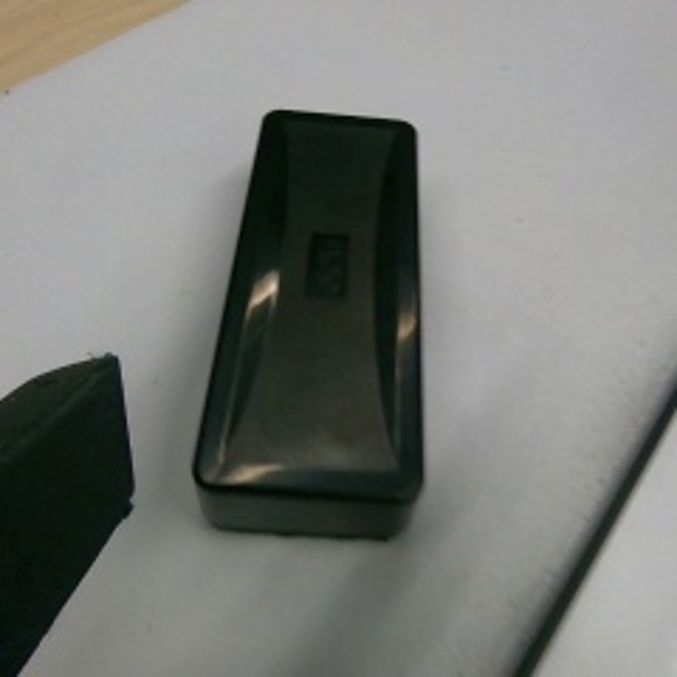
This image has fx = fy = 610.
The black plastic eraser at (308,458) is approximately 2 inches in width.
